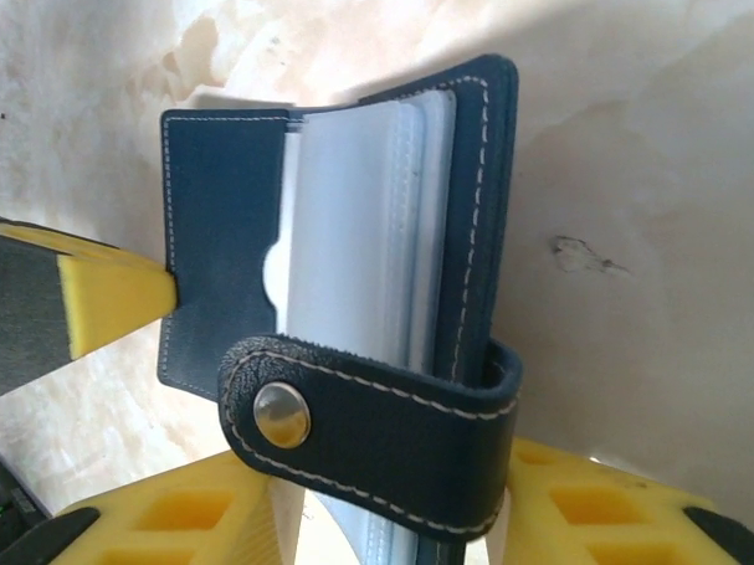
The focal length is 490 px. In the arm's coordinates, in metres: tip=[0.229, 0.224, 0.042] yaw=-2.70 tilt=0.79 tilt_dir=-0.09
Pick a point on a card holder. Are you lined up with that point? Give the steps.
Card holder: at (225, 230)
Where the gripper would land if lowered straight down: (478, 410)
Error right in the image ≈ -0.093 m
Error up in the image ≈ 0.044 m
Image right, in the arm's axes = (cos(yaw), sin(yaw)) = (cos(-2.70), sin(-2.70)) = (-0.904, -0.427)
Image up, in the arm's axes = (-sin(yaw), cos(yaw)) = (0.427, -0.904)
Move = error right * image right + error up * image up = -0.093 * (-0.904, -0.427) + 0.044 * (0.427, -0.904) = (0.103, 0.000) m
Target = tip + move = (0.229, 0.224) + (0.103, 0.000) = (0.332, 0.224) m
Distance to move = sqrt(0.103^2 + 0.000^2) = 0.103 m
Lined up (within 0.02 m)? 0.103 >= 0.02, so no
